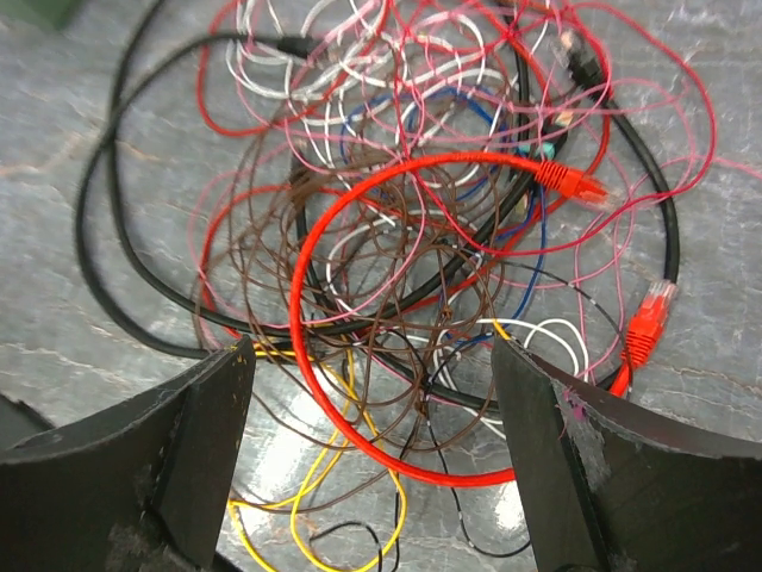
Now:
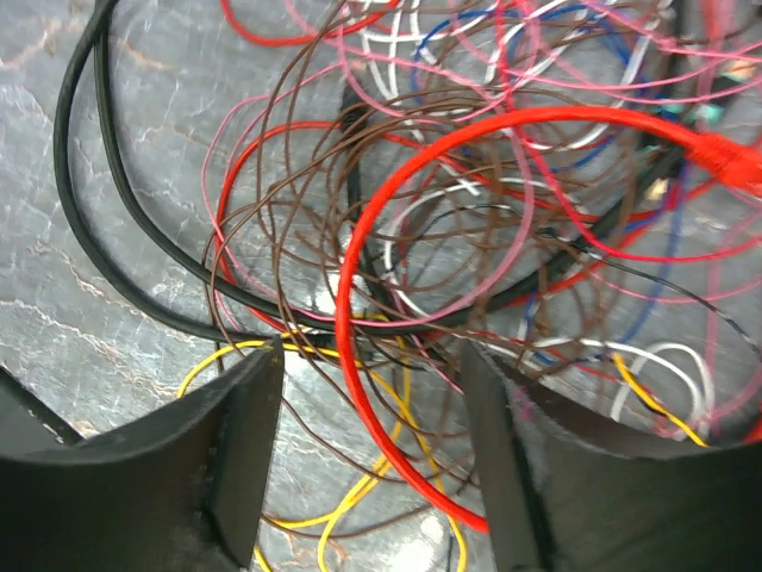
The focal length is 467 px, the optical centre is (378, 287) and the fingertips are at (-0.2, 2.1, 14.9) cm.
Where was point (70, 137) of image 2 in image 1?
[85, 217]
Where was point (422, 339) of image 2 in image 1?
[359, 334]
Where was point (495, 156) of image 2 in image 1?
[403, 195]
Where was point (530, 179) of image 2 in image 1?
[429, 208]
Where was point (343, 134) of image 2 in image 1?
[291, 191]
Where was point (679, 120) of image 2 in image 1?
[527, 156]
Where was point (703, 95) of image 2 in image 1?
[539, 137]
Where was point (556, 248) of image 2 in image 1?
[451, 254]
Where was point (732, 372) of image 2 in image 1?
[600, 335]
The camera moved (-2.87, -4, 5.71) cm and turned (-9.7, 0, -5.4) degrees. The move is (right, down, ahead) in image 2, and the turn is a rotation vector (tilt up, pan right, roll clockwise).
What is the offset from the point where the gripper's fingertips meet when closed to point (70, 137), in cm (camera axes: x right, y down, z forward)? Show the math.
Same point in image 1: (85, 217)
Lens distortion: small
Corrected for the turn = (85, 217) rotated by (9.7, 0, 5.4) degrees = (83, 104)
Parallax in y = 104 - 137 = -33 px
Pixels from centre = 104 - 287 = -183 px
Depth = (focal length * move down - pixels from centre * move ahead) / parallax = (467 * (-4) - (-183) * 5.71) / (-33) = (-1868 - (-1044.93)) / (-33) = -823.07 / (-33) = 24.9 cm
Right of the camera ~ -16.7 cm
Down from the camera ~ -8.1 cm
Offset = (right, down, depth) - fingertips = (-16.7, -8.1, 24.9) - (-0.2, 2.1, 14.9) = (-16.5, -10.2, 10.0) cm
Between the fingers? no
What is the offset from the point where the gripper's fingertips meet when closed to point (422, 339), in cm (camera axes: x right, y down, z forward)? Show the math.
Same point in image 1: (359, 334)
Lens distortion: small
Corrected for the turn = (359, 334) rotated by (9.7, 0, 5.4) degrees = (358, 253)
Parallax in y = 253 - 339 = -86 px
Pixels from centre = 253 - 287 = -34 px
Depth = (focal length * move down - pixels from centre * move ahead) / parallax = (467 * (-4) - (-34) * 5.71) / (-86) = (-1868 - (-194.14)) / (-86) = -1673.86 / (-86) = 19.5 cm
Right of the camera = (x - centre x) * depth / focal length = (422 - 378) * 19.5 / 467 = 1.8 cm
Down from the camera = (y - centre y) * depth / focal length = (339 - 287) * 19.5 / 467 = 2.2 cm
Offset = (right, down, depth) - fingertips = (1.8, 2.2, 19.5) - (-0.2, 2.1, 14.9) = (2.0, 0.1, 4.6) cm
Between the fingers? no
